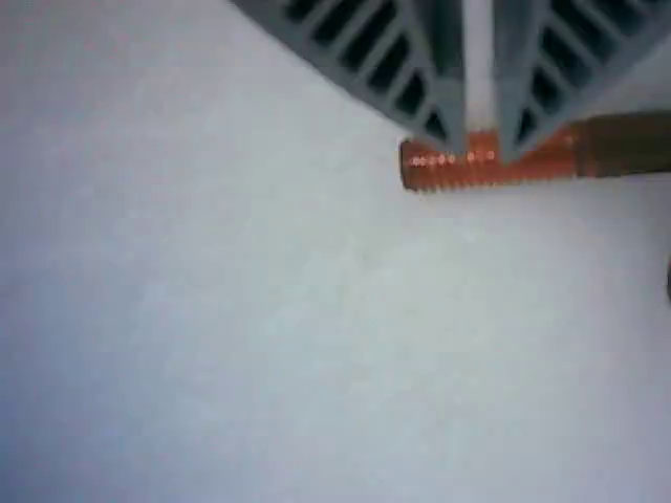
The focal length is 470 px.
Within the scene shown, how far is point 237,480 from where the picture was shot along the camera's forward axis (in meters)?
0.17

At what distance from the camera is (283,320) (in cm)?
19.1

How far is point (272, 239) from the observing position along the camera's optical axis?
0.668 feet

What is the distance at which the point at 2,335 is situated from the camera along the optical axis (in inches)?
7.61

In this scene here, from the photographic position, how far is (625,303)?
0.19 metres

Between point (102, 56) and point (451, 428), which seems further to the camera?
point (102, 56)

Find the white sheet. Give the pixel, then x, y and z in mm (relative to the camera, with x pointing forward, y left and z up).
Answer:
[263, 347], at (187, 28, -38)

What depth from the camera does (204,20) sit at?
24.8 centimetres

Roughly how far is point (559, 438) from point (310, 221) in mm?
126

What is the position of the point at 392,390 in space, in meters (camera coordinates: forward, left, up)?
(0.178, -0.022, -0.052)

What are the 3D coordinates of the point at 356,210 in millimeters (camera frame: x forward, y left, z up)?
(206, -10, 18)

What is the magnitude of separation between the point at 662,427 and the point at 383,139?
156 mm

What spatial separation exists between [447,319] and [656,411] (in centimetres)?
8.0

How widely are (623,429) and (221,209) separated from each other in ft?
0.58

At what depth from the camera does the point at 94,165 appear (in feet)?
0.72

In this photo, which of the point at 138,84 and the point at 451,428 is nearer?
the point at 451,428

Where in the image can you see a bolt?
(461,169)

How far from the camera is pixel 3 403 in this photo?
0.598 ft
